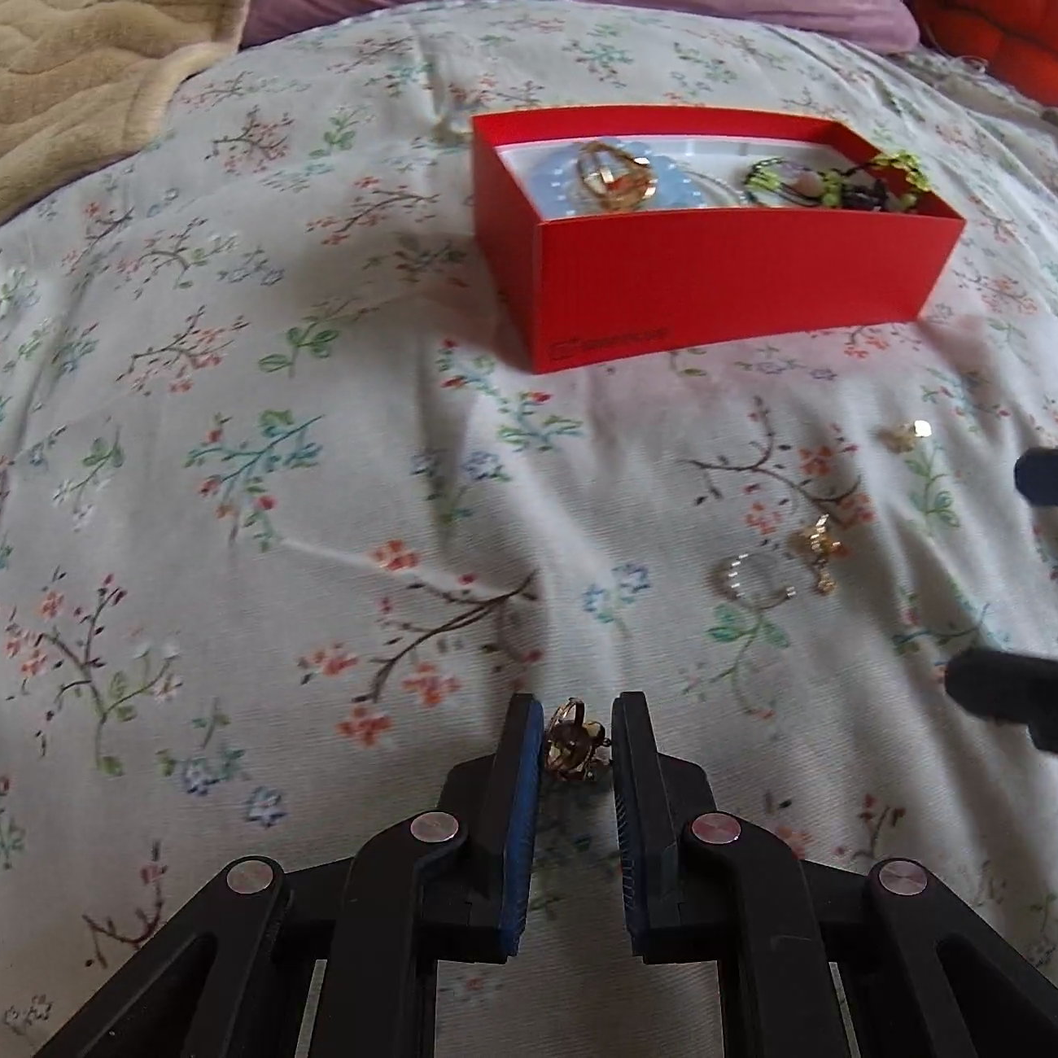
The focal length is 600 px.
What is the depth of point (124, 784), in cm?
10.8
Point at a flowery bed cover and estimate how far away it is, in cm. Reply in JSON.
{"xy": [264, 519], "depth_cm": 14.9}
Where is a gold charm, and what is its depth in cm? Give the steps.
Position in the image: (576, 740)
Opposite edges: (577, 780), (579, 699)
Apparent size = sqrt((579 - 577)**2 + (780 - 699)**2) = 81 px
Physical size ~ 1.7 cm
Depth = focal length * physical size / apparent size = 600 * 1.7 / 81 = 12.6 cm
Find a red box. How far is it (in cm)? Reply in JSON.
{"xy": [599, 288], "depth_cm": 16.8}
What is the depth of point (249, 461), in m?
0.158
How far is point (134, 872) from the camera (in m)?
0.098
